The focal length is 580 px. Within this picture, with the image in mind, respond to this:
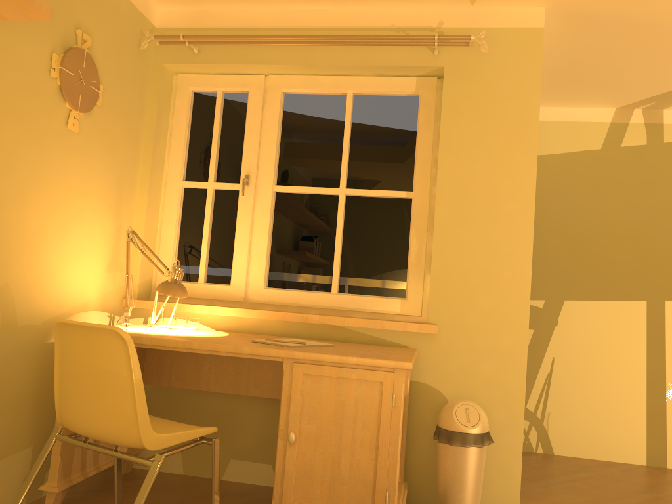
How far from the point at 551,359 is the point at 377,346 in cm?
182

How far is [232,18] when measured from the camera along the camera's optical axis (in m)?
3.07

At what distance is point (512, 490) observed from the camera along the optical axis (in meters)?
2.62

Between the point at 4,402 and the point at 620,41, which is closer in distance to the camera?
the point at 4,402

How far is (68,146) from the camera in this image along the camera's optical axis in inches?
96.9

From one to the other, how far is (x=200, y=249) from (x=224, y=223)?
194mm

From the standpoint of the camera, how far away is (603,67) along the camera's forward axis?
342 cm

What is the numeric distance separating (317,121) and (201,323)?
1218 millimetres

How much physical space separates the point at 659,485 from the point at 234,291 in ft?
8.77

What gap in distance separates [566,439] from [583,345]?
64cm

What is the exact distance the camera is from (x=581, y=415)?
3.91m

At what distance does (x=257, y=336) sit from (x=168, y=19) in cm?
178

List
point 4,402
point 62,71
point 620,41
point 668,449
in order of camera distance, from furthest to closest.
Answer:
point 668,449
point 620,41
point 62,71
point 4,402

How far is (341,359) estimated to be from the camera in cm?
210

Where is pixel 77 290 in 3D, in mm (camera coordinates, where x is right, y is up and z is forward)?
(-1150, -171, 2591)

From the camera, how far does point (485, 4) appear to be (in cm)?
282

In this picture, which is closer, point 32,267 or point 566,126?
point 32,267

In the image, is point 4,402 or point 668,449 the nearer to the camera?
point 4,402

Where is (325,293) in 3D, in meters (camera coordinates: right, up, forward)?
(-0.05, -0.21, 2.98)

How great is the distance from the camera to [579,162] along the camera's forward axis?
4064mm

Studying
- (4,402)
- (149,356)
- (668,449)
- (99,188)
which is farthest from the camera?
(668,449)

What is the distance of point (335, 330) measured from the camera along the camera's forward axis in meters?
2.82

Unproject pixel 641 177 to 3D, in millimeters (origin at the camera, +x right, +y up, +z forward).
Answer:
(2094, 511, 3990)
